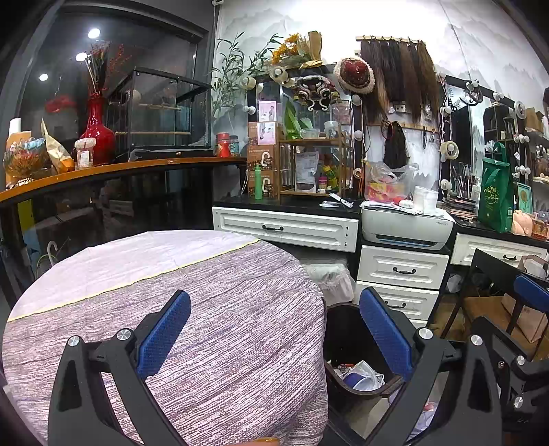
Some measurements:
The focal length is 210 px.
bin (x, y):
(342, 329)
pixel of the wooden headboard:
Not in view.
